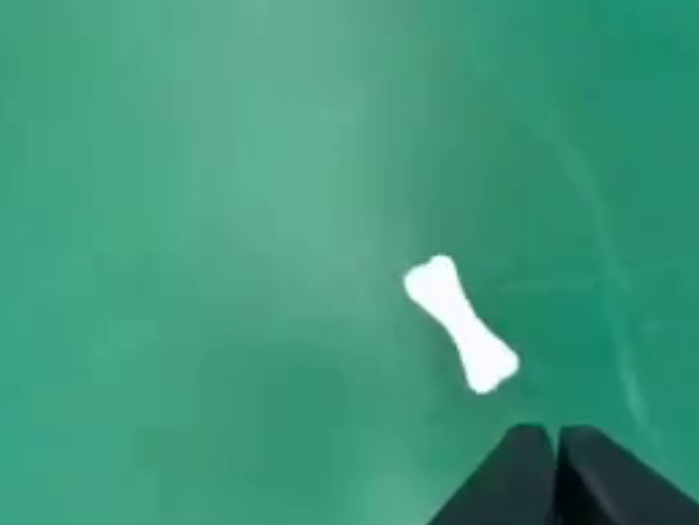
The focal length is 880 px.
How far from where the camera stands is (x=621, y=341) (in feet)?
0.416

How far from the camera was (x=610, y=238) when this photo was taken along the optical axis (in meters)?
0.127

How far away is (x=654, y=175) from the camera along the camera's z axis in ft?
0.417

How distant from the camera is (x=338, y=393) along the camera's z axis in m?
0.136

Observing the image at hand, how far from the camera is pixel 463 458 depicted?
0.132 metres

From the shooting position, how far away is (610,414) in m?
0.127

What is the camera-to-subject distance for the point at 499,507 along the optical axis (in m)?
0.079

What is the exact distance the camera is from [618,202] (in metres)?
0.127

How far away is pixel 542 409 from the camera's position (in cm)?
12.9
